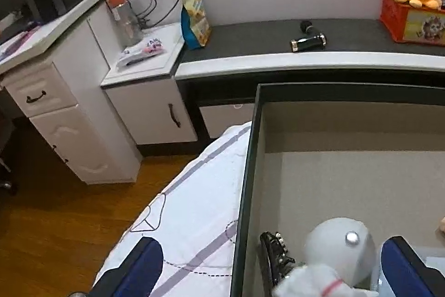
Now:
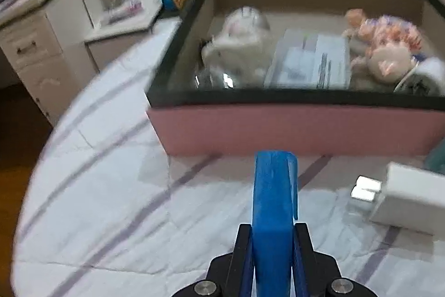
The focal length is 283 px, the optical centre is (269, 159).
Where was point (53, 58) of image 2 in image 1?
[67, 108]
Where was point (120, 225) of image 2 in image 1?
out of view
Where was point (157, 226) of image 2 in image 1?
out of view
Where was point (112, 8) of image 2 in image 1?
[129, 46]
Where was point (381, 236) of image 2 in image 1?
out of view
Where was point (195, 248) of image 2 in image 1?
out of view
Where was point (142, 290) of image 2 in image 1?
out of view
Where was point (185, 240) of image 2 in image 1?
out of view
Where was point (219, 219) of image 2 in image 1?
out of view
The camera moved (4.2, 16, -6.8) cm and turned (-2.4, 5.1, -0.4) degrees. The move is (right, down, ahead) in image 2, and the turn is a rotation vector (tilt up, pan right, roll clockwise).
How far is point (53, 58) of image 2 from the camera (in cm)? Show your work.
Same point in image 1: (67, 108)
Lens distortion: too large to triangulate
Estimated depth ≈ 75.9 cm
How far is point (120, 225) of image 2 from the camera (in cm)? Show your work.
Same point in image 1: out of view, so can't triangulate
Estimated depth ≈ 16.1 cm
